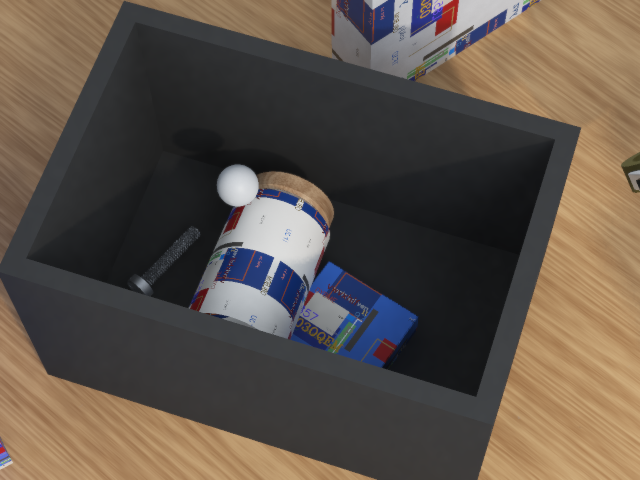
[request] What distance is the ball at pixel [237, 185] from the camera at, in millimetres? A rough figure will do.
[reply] roughly 985 millimeters
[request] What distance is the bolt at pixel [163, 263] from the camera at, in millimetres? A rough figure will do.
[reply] roughly 1051 millimeters
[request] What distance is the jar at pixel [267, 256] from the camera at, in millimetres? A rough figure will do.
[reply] roughly 974 millimeters
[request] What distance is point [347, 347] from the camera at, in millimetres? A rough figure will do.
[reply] roughly 1009 millimeters
